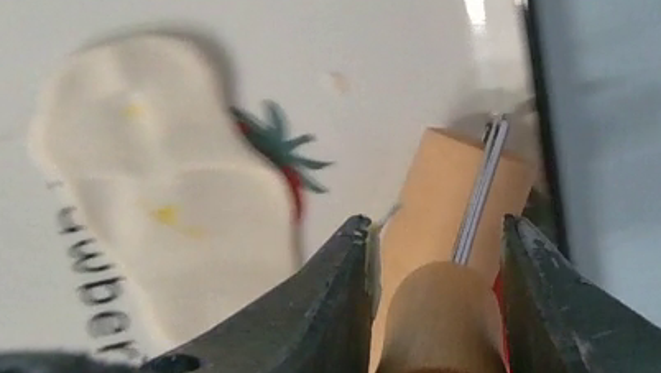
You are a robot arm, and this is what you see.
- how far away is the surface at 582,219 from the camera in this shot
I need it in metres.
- Around 0.266 m
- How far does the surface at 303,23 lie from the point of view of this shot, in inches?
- Around 9.6 in
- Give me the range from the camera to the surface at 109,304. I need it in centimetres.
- Around 25.6 cm
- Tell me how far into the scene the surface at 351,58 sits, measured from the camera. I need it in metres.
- Around 0.246 m
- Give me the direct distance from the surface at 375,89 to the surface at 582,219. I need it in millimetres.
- Around 96 mm
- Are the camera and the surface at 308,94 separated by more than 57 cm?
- No
